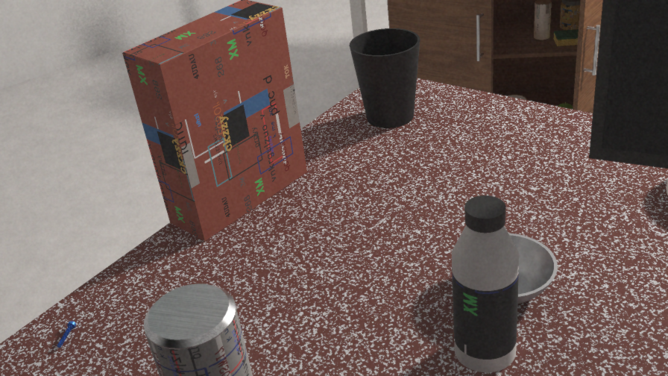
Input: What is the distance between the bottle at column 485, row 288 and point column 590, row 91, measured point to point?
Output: 188.2 cm
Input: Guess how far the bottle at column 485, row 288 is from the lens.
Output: 56.7 cm
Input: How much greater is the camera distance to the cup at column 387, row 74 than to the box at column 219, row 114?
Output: 15.2 cm
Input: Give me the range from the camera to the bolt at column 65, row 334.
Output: 70.4 cm
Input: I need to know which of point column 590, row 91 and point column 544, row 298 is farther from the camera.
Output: point column 590, row 91
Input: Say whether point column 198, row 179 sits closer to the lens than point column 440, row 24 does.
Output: yes
